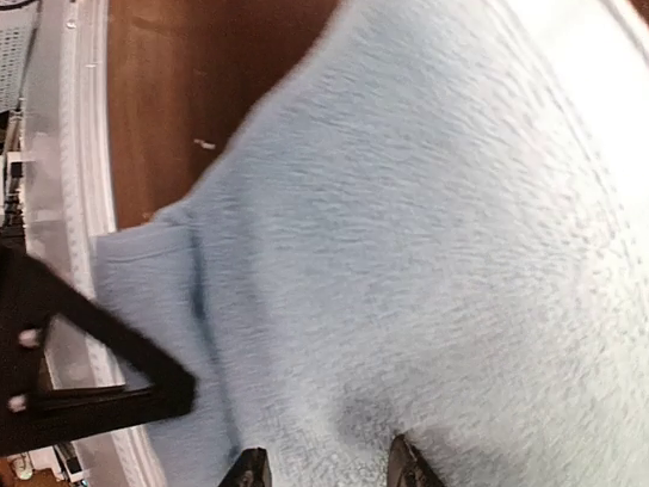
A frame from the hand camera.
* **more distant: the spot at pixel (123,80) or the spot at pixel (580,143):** The spot at pixel (123,80)
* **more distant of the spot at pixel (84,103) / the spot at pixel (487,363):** The spot at pixel (84,103)
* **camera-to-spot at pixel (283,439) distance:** 13 centimetres
